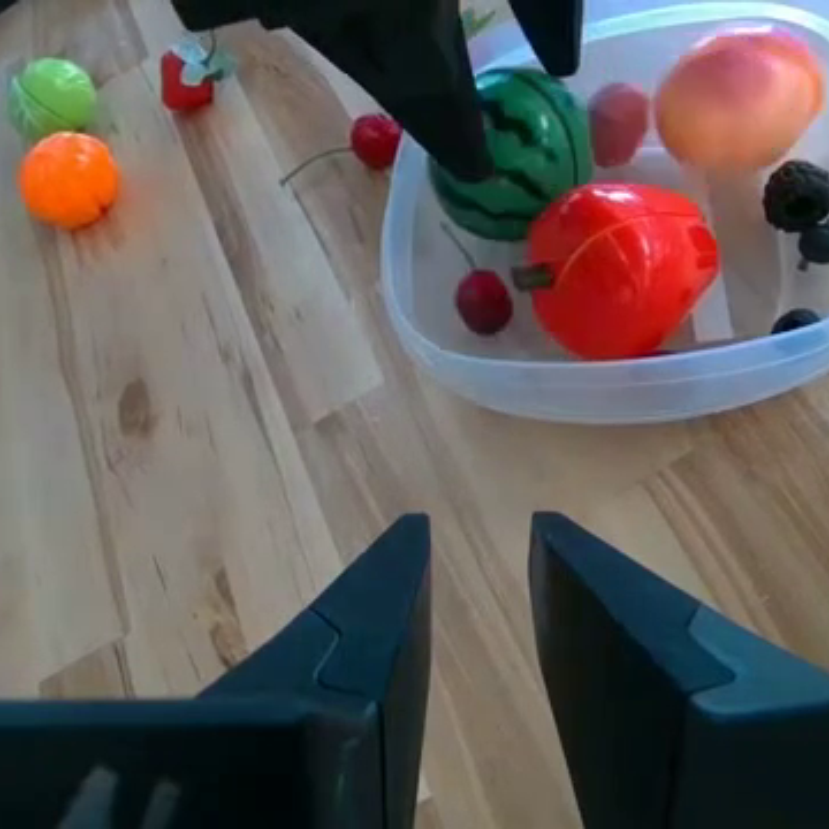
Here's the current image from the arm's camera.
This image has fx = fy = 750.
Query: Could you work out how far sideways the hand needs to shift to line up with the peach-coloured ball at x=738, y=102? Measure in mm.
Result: Maybe 100mm right.
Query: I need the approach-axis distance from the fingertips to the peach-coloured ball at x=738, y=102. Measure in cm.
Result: Roughly 18.1cm ahead of the tips.
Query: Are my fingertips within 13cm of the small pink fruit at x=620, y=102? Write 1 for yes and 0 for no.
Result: 0
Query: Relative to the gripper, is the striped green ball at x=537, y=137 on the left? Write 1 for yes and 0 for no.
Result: 0
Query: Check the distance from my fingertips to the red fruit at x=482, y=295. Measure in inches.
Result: 7.6in from the fingertips.
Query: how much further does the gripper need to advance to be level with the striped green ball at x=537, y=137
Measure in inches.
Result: About 7.3in, forward only.
